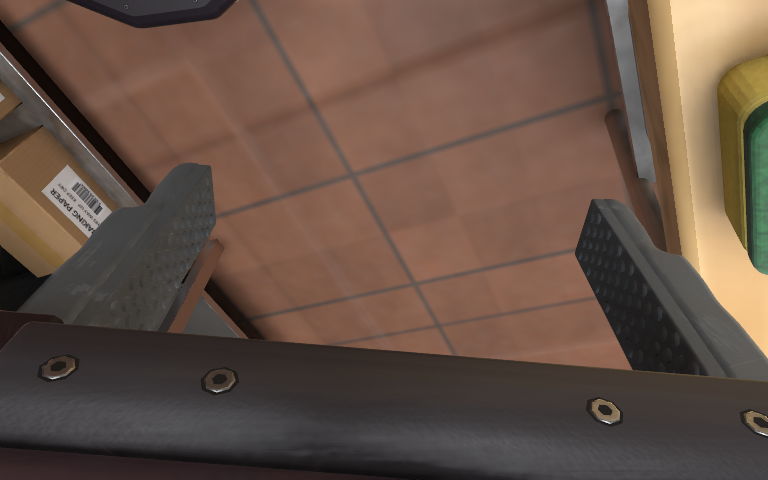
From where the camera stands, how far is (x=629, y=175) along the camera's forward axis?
970 mm

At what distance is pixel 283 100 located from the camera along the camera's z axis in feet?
3.99

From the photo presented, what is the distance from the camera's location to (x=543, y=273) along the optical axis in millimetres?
1470

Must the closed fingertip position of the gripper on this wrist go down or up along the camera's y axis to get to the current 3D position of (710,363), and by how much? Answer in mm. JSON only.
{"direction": "down", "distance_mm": 32}

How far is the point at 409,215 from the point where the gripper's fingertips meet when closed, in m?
1.23

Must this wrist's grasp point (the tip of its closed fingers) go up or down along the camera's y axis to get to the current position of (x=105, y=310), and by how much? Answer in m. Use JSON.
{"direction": "down", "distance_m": 0.022}

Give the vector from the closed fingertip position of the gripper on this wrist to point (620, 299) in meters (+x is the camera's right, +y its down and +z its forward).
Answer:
(0.054, 0.024, -0.029)

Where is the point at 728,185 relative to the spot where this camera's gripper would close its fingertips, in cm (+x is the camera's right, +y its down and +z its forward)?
(11.2, -1.0, 2.0)

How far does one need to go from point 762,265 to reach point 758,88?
0.193ft

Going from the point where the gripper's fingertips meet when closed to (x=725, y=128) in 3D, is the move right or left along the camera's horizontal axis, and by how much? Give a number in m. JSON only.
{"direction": "right", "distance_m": 0.102}

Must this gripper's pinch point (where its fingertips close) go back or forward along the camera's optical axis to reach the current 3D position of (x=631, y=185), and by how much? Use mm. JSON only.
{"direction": "forward", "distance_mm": 788}

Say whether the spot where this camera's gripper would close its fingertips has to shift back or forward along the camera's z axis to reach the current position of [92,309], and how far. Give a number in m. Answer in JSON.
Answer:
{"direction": "back", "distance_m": 0.064}

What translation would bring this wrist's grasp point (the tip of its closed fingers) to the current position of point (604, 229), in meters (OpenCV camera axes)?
(0.056, 0.006, -0.015)

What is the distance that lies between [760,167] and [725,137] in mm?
23

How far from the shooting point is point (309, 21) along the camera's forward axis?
1.09 m

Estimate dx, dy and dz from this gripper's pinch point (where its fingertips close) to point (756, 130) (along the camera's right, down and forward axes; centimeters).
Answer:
(9.6, -2.1, -1.7)

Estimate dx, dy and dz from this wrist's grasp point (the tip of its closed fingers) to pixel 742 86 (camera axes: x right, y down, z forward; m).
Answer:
(0.099, -0.036, -0.007)

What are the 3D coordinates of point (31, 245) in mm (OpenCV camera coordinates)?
(-801, 13, 1233)

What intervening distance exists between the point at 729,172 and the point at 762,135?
0.113ft

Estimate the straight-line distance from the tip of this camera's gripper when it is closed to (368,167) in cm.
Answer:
115.9
